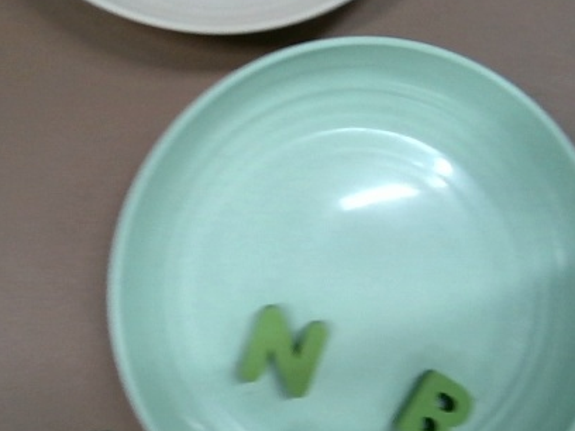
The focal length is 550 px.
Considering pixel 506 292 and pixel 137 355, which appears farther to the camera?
pixel 506 292

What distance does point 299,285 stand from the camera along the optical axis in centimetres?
22.9

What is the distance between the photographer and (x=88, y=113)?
0.233 metres

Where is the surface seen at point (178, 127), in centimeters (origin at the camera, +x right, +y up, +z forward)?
(-4.1, 3.2, 20.6)

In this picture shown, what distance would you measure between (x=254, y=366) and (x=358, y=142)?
10.3 cm

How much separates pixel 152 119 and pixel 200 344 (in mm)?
97

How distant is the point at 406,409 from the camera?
222 mm

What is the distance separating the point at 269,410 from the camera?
222mm

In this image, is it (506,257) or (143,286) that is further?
(506,257)

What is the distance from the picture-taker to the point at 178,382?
0.212 metres

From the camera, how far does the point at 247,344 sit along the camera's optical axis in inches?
8.80

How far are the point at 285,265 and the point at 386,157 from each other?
0.064 metres

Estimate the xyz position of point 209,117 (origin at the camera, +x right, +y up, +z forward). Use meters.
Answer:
(-0.030, 0.037, 0.213)

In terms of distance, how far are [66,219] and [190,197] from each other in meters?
0.055

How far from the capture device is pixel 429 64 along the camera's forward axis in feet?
0.727

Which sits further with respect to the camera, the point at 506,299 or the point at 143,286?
the point at 506,299

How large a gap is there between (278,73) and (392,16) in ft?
0.218

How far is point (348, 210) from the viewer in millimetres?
234

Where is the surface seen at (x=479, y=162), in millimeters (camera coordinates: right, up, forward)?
(82, 22, 236)

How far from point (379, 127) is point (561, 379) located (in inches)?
5.11

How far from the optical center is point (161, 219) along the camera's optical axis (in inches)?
8.42
